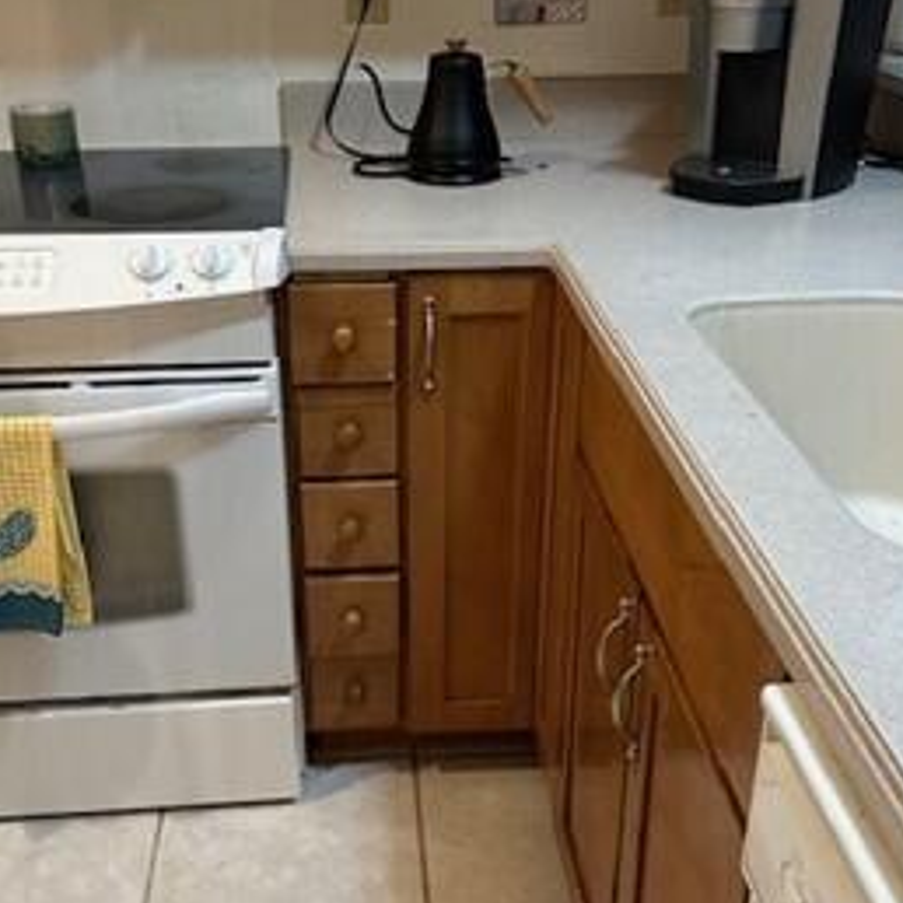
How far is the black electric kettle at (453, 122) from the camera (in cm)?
177.5
